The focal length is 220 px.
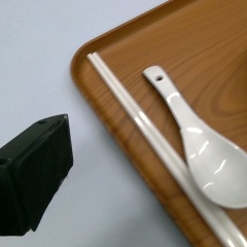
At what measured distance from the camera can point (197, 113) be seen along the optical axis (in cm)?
17.8

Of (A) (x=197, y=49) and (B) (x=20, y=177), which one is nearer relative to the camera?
(B) (x=20, y=177)

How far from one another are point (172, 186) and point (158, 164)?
0.019m

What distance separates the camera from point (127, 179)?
0.167 metres

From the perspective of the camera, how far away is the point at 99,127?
0.188 metres

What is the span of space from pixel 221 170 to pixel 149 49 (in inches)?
5.10

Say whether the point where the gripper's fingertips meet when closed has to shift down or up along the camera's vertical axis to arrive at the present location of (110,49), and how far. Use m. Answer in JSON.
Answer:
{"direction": "up", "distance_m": 0.073}

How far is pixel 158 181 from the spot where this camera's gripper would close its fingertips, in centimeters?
6.5

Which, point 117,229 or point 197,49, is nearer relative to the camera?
point 117,229

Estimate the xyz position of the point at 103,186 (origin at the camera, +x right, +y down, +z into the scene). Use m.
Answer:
(-0.014, 0.046, 0.168)

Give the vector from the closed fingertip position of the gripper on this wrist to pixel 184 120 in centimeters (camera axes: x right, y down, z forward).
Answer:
(2.1, -0.4, 5.7)

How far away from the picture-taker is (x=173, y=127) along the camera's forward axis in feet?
0.578

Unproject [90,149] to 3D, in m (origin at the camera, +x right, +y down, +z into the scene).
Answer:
(-0.025, 0.021, 0.181)

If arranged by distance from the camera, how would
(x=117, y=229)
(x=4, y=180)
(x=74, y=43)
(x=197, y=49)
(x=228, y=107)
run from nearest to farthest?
(x=4, y=180) → (x=117, y=229) → (x=228, y=107) → (x=197, y=49) → (x=74, y=43)

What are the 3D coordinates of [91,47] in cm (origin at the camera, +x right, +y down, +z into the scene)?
(-2.9, -7.0, 21.3)

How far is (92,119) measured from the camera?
192mm

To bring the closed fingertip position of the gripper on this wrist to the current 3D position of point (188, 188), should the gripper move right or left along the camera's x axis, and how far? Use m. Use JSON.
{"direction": "right", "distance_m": 0.020}

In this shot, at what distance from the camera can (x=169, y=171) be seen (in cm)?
16.2

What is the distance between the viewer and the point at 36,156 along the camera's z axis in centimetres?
7.6

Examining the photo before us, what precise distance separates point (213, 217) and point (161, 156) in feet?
0.179

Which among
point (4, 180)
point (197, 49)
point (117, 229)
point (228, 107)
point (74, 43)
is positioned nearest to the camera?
point (4, 180)

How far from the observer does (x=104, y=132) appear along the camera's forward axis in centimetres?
18.5

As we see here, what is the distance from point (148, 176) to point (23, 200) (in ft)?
0.348

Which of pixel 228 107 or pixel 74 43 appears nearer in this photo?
pixel 228 107

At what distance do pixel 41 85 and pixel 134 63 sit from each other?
0.085 meters

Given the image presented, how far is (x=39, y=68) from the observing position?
22.1 centimetres
